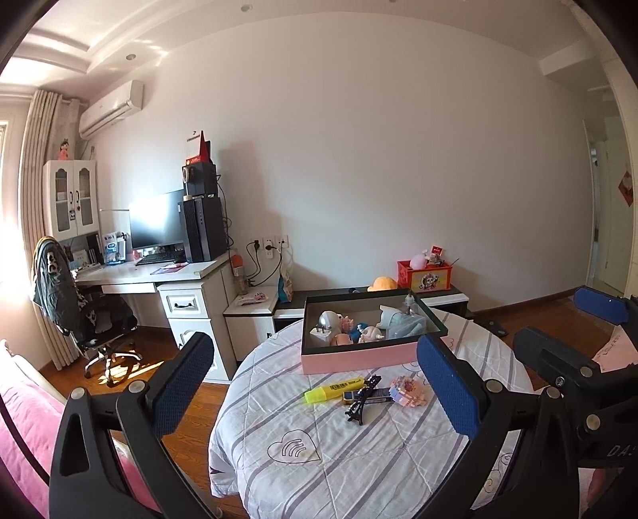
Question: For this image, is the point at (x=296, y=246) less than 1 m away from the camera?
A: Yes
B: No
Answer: B

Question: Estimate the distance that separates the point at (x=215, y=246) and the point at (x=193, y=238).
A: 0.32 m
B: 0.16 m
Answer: B

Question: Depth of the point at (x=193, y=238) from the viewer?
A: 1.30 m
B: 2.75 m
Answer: A

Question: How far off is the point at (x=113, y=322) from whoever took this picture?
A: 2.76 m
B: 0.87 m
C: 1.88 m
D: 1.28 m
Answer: D

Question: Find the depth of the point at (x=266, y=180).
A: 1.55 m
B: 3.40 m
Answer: A

